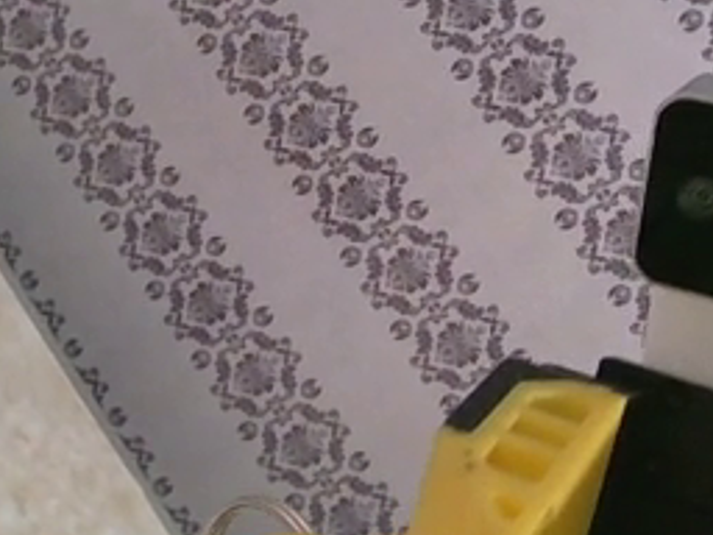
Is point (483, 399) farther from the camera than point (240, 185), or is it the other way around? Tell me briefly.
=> Between point (483, 399) and point (240, 185), the more distant from the lens is point (240, 185).
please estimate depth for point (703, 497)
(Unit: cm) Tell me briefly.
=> From the lens, point (703, 497) is about 22.7 cm away.
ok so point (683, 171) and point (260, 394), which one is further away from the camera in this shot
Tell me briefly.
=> Between point (260, 394) and point (683, 171), the one that lies farther from the camera is point (260, 394).
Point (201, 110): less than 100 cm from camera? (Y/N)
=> Y.
